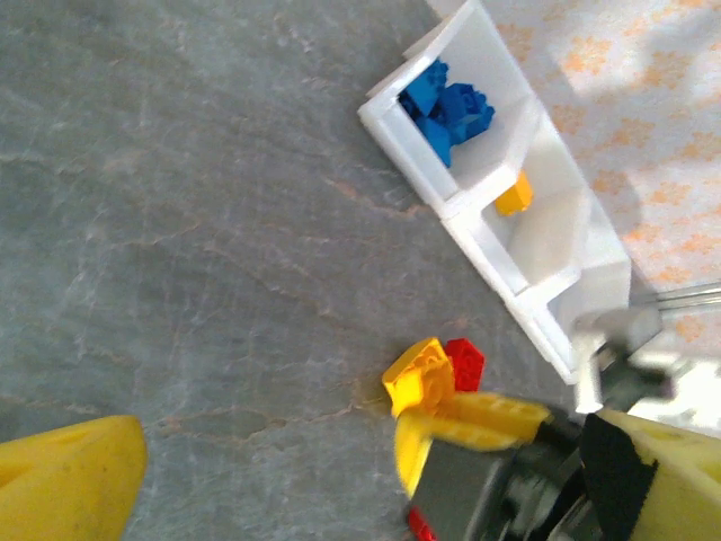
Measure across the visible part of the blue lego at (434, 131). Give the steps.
Real span ≈ 4.0 cm
Opposite edges: (424, 117), (450, 153)
Span in the image = √((450 - 424)² + (153 - 117)²) = 44 px
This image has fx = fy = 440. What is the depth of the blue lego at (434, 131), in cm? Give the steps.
Depth = focal length · real span / span in the image = 440 · 4.0 / 44 = 40.0 cm
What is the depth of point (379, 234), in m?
0.367
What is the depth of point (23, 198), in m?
0.208
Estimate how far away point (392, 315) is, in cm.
35.7
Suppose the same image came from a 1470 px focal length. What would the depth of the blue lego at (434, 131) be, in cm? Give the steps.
Depth = focal length · real span / span in the image = 1470 · 4.0 / 44 = 133.6 cm
